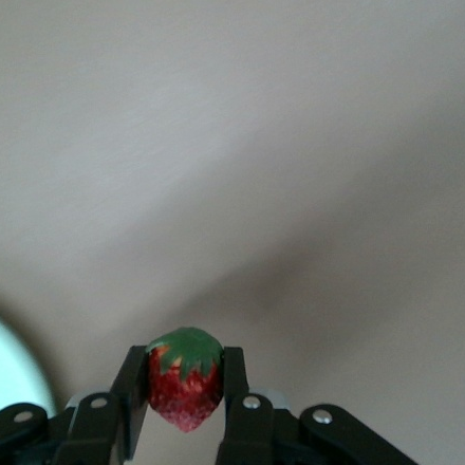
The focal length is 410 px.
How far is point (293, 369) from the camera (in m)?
0.270
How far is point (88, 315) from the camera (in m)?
0.265
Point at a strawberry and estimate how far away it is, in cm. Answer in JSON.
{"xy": [183, 389], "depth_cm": 14.0}
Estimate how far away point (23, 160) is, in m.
0.255
